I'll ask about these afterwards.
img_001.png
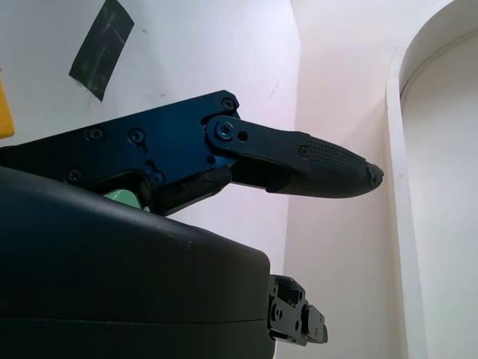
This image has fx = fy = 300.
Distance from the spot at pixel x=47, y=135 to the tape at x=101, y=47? The real-world distance between the tape at x=101, y=47 and the spot at pixel x=47, y=135 is approximately 85mm.
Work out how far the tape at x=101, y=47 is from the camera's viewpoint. The camera is separated from the tape at x=101, y=47 by 227mm.
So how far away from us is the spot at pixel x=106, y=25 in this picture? The image puts the spot at pixel x=106, y=25 at a depth of 232mm.
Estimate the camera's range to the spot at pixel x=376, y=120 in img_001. From where the picture was taken, the spot at pixel x=376, y=120 in img_001 is about 751mm away.
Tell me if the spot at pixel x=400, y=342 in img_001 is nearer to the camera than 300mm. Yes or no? no
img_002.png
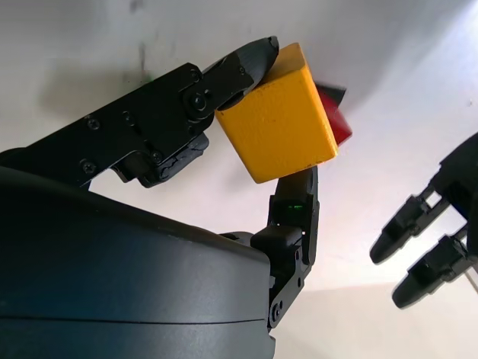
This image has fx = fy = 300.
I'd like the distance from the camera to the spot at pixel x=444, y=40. The spot at pixel x=444, y=40 lies at roughly 260mm from the camera.
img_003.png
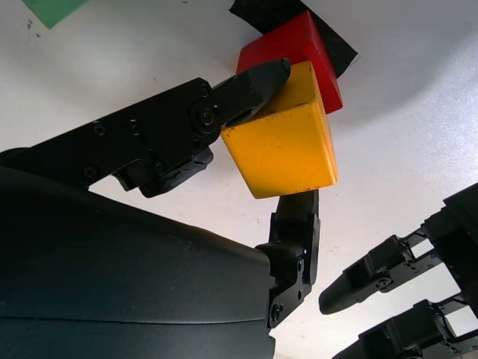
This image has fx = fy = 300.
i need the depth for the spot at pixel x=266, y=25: The spot at pixel x=266, y=25 sits 193mm from the camera.
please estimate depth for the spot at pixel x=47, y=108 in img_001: Along the camera's viewing axis, the spot at pixel x=47, y=108 in img_001 is 187mm out.
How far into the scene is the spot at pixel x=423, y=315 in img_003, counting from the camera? From where the picture was taken, the spot at pixel x=423, y=315 in img_003 is about 164mm away.
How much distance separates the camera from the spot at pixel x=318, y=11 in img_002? The spot at pixel x=318, y=11 in img_002 appears at a camera distance of 225mm.
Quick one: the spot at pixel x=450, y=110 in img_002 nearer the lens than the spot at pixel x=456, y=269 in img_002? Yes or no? no
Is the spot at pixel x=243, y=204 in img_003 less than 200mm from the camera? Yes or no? no
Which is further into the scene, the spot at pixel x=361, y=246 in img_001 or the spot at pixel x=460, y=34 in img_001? Looking at the spot at pixel x=361, y=246 in img_001 and the spot at pixel x=460, y=34 in img_001, the one further back is the spot at pixel x=460, y=34 in img_001.
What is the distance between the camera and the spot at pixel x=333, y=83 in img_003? From where the picture was taken, the spot at pixel x=333, y=83 in img_003 is about 171mm away.
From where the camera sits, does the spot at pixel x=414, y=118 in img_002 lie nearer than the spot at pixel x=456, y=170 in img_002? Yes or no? no
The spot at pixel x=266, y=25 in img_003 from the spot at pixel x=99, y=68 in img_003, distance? Measured in 3D, the distance from the spot at pixel x=266, y=25 in img_003 to the spot at pixel x=99, y=68 in img_003 is 127mm.
